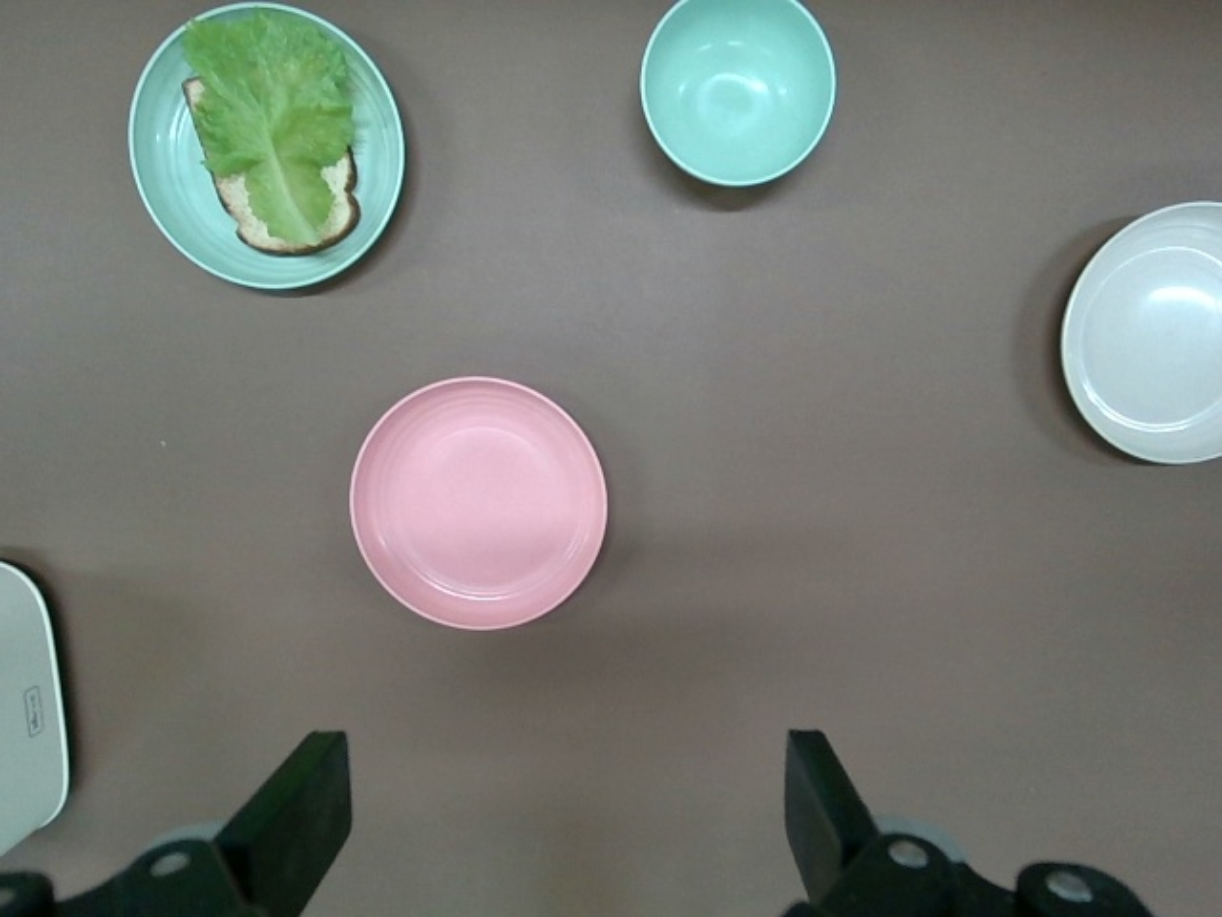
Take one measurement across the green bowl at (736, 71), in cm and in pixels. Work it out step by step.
Physical size ≈ 13.5 cm
Edge pixels: (642, 92), (835, 92)
Size in the image = 835 - 642 = 193 px
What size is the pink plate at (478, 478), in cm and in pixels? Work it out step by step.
Physical size ≈ 19.7 cm
Edge pixels: (350, 504), (606, 504)
Size in the image = 606 - 350 = 256 px
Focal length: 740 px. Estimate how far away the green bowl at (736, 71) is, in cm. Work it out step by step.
Depth = focal length * physical size / size in the image = 740 * 13.5 / 193 = 51.8 cm
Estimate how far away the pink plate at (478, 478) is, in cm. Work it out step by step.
Depth = focal length * physical size / size in the image = 740 * 19.7 / 256 = 56.9 cm
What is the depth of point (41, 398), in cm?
57.9
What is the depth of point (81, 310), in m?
0.570
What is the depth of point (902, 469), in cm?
59.2
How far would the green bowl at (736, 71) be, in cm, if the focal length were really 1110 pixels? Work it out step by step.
Depth = focal length * physical size / size in the image = 1110 * 13.5 / 193 = 77.6 cm
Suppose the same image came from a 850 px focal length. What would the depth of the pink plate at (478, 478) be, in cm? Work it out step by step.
Depth = focal length * physical size / size in the image = 850 * 19.7 / 256 = 65.4 cm
